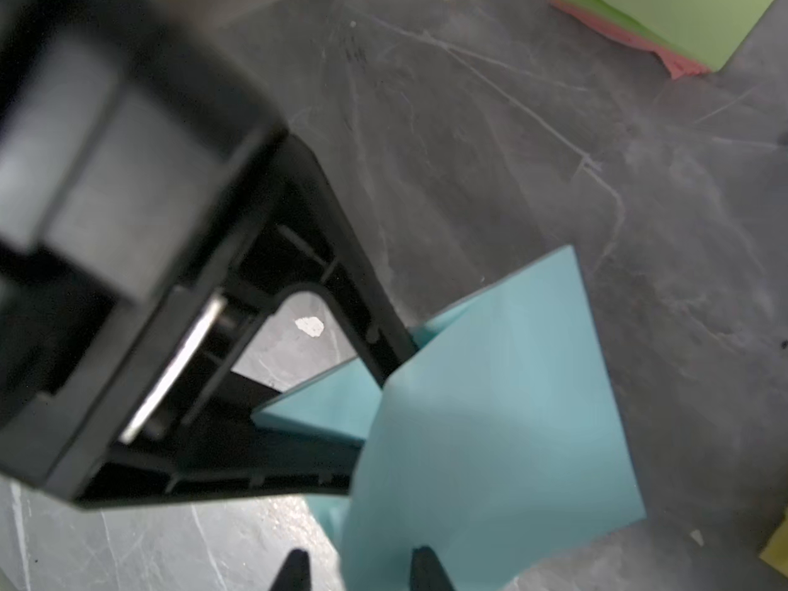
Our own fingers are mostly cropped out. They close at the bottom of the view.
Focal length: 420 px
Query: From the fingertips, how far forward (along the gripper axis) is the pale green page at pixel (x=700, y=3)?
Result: 0.148 metres
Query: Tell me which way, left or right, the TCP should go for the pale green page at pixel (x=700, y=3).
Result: right
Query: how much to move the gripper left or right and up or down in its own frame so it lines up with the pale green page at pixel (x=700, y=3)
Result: 0.141 metres right / 0.122 metres up
